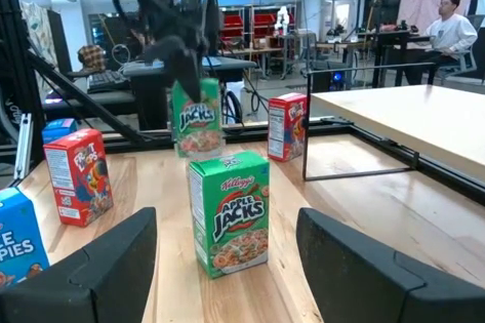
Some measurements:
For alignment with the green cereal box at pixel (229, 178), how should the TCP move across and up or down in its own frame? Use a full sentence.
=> Aligning the claw with the green cereal box at pixel (229, 178) in the gripper's frame takes 0.7 inches to the right and 2.6 inches down.
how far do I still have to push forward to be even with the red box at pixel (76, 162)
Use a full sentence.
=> Measured along the approach axis, the fingertips are short of the red box at pixel (76, 162) by 12.5 inches.
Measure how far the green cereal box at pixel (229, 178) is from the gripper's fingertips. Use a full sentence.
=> The green cereal box at pixel (229, 178) is located 8.2 inches from the end effector's fingertips.
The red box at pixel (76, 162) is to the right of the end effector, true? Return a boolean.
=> False
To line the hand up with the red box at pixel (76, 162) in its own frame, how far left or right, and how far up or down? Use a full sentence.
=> The alignment correction needed for the red box at pixel (76, 162) in the end effector's frame is 6.8 inches to the left and 3.7 inches down.
